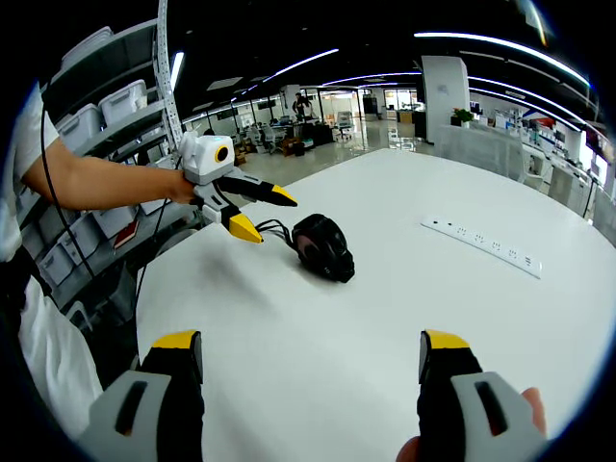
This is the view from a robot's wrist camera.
the tape measure at x=324, y=246 depth from viewpoint - 0.27m.
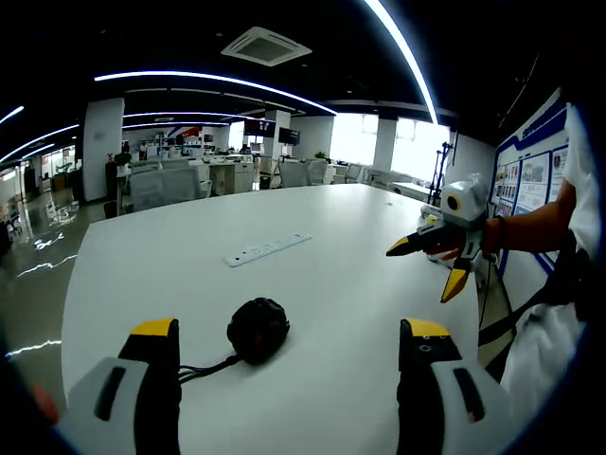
the tape measure at x=258, y=329 depth from viewpoint - 0.22m.
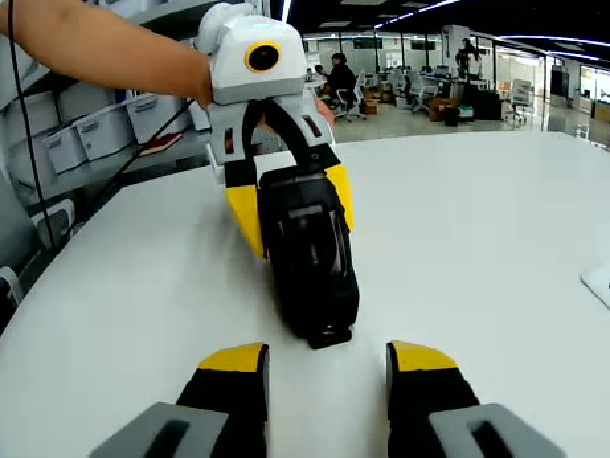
pixel x=467, y=184 depth from viewpoint - 0.30m.
